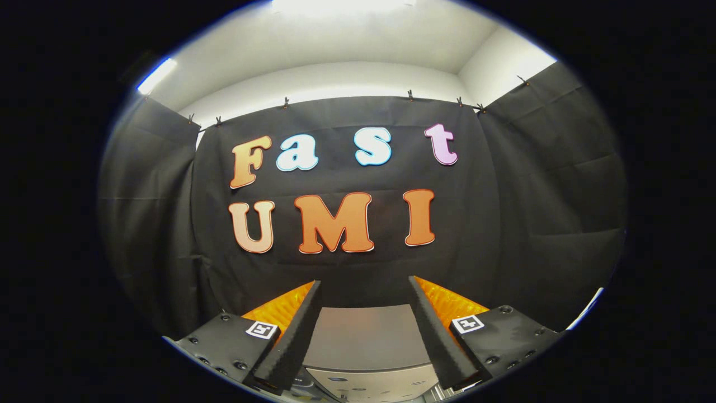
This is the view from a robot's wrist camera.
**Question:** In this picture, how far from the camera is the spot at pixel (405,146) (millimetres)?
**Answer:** Roughly 957 millimetres.

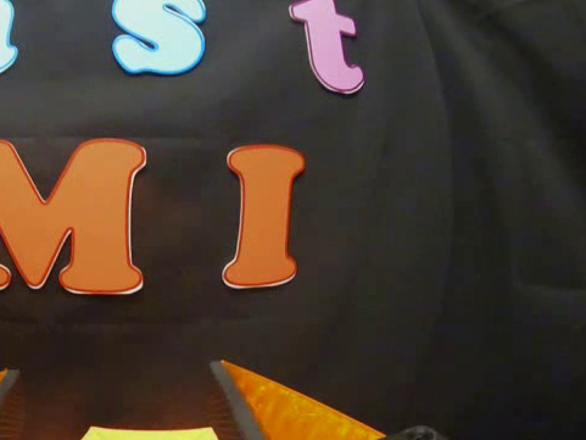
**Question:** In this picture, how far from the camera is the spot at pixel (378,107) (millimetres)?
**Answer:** Roughly 967 millimetres.

